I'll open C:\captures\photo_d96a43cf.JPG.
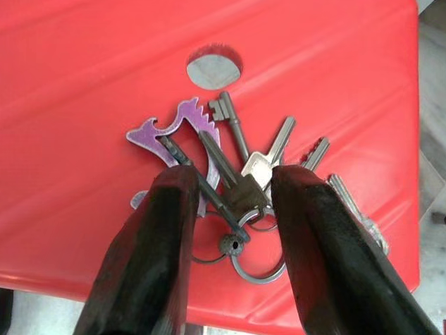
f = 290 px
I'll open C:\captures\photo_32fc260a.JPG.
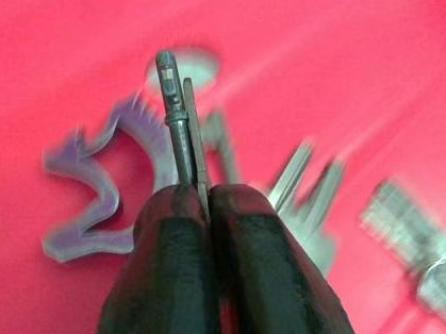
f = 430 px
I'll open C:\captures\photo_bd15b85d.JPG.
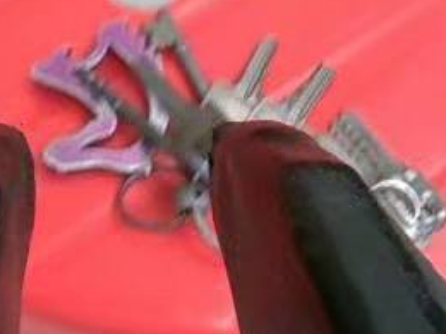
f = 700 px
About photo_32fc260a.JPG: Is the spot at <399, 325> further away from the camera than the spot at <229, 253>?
Yep
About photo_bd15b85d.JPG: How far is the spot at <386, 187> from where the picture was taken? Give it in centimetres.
20.8 centimetres
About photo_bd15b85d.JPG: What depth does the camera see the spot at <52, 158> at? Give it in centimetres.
19.7 centimetres
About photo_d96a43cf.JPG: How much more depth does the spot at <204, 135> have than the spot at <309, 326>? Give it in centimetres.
6.9 centimetres
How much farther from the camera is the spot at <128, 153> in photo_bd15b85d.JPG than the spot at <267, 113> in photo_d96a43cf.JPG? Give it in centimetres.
4.8 centimetres
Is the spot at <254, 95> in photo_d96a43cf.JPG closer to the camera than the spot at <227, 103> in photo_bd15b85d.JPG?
Yep
